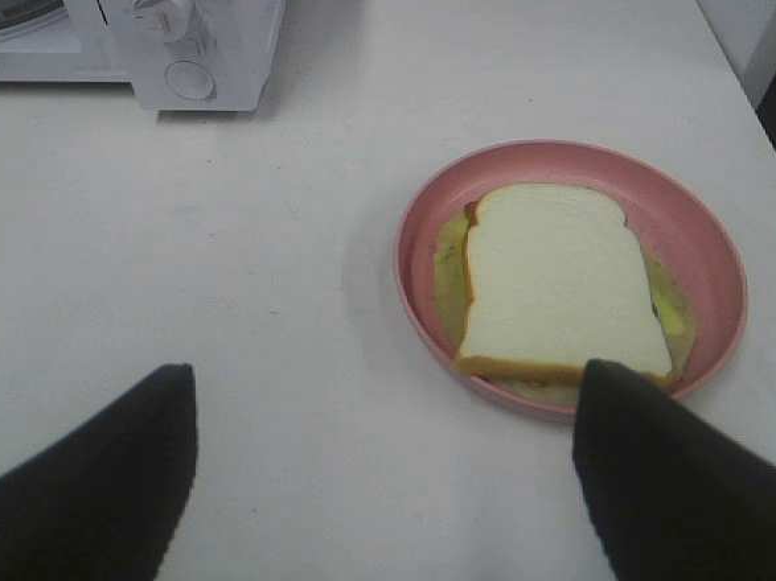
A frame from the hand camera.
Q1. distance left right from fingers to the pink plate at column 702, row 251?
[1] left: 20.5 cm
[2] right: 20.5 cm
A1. 2

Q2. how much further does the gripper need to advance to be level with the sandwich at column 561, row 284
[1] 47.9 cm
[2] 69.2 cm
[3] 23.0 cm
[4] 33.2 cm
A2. 3

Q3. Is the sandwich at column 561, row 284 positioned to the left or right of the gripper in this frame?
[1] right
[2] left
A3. 1

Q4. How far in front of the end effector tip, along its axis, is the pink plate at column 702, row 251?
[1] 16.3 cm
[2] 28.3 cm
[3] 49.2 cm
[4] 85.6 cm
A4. 2

